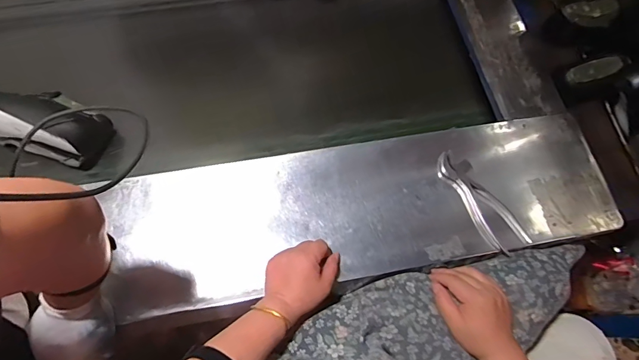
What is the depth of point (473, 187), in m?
0.66
